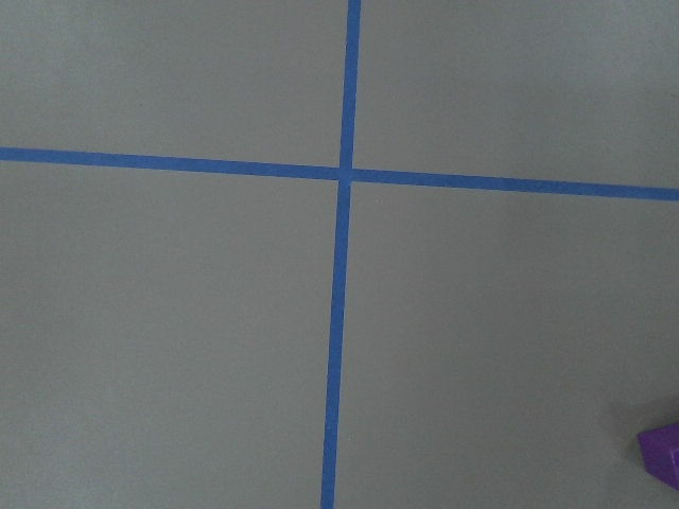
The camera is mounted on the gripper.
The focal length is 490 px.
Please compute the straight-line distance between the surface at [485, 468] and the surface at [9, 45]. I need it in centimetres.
48.6 cm.
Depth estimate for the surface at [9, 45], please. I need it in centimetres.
37.2 cm.
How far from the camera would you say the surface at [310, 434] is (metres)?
0.374 m.
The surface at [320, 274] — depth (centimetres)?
37.6 cm.
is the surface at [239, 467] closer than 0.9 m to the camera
Yep.
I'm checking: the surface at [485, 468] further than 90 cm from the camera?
Nope.
